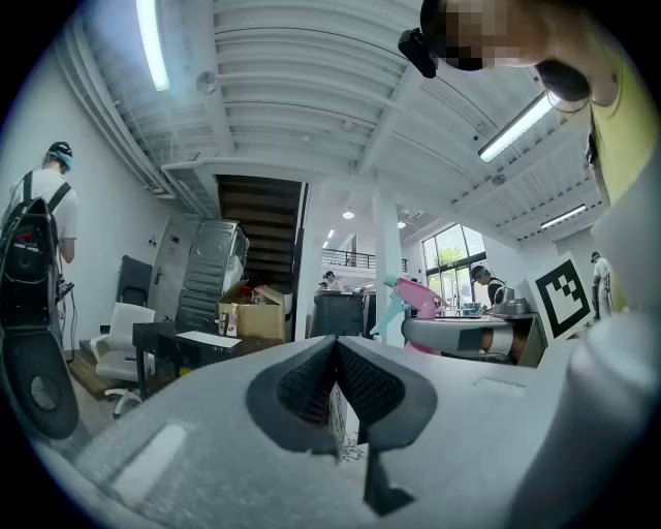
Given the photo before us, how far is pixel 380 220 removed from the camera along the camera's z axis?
5.758 feet

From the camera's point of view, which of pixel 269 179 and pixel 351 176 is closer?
pixel 351 176

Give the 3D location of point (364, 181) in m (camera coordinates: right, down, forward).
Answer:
(0.401, -1.024, 1.819)

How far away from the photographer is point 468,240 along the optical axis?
16.584 ft

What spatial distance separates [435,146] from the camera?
1365mm

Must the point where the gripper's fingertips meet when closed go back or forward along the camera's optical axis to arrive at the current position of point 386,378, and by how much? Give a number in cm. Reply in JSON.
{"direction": "back", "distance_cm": 4.8}

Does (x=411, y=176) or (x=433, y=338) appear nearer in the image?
(x=433, y=338)

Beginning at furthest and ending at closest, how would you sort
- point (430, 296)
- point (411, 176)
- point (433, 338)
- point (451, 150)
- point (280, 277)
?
point (280, 277) → point (411, 176) → point (451, 150) → point (430, 296) → point (433, 338)

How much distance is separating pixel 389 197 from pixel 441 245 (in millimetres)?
6258

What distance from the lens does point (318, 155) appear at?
5.579 feet

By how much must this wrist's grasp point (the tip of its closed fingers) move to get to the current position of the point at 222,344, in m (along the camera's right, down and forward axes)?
(-0.718, 0.480, 0.710)

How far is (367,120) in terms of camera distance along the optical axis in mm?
1236

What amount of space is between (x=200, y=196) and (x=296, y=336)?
278.3 cm

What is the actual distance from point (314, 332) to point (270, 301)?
24.42 inches

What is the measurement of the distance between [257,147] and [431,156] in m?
2.130

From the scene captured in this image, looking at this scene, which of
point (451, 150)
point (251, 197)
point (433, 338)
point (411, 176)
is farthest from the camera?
point (251, 197)

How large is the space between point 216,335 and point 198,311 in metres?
0.560

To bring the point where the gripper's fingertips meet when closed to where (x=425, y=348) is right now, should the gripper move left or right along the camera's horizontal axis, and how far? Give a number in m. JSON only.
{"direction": "right", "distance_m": 0.083}

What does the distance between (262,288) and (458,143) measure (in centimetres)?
268.7

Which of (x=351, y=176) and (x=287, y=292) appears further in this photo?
(x=287, y=292)

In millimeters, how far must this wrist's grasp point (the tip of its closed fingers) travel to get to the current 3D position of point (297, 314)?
1471

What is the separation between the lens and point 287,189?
2.045 m

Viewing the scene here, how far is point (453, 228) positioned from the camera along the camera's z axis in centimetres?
570.6

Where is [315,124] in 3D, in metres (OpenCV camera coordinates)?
(-0.173, -1.433, 1.303)

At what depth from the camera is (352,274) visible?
580.1 cm

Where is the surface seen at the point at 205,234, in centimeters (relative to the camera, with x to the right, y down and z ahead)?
(-143.2, -32.0, 145.9)

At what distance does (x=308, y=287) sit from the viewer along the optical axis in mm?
1559
